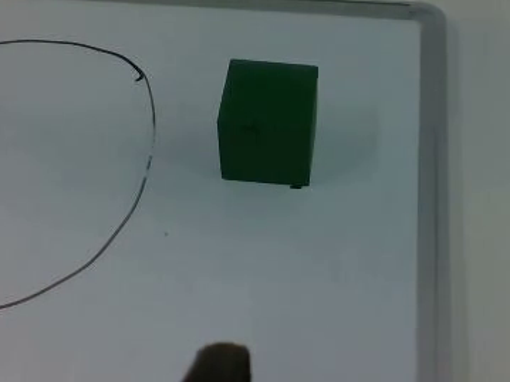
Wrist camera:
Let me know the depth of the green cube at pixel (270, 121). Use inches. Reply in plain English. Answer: From the viewpoint of this photo, the green cube at pixel (270, 121) is 17.7 in away.
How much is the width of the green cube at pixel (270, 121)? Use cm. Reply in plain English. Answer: The width across the green cube at pixel (270, 121) works out to 5.1 cm.
